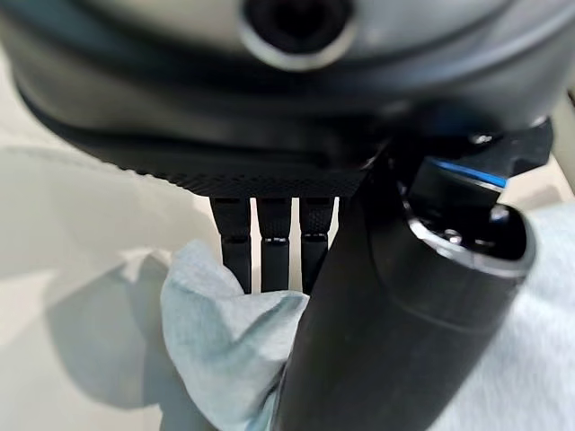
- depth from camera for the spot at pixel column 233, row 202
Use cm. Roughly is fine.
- 11 cm
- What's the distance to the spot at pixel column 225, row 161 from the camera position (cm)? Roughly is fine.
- 7 cm
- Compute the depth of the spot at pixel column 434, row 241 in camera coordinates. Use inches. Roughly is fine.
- 2 in
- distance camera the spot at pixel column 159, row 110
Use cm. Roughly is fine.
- 5 cm
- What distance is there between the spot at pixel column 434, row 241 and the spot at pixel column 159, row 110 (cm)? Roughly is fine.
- 6 cm
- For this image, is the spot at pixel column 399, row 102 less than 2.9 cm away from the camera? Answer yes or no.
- No
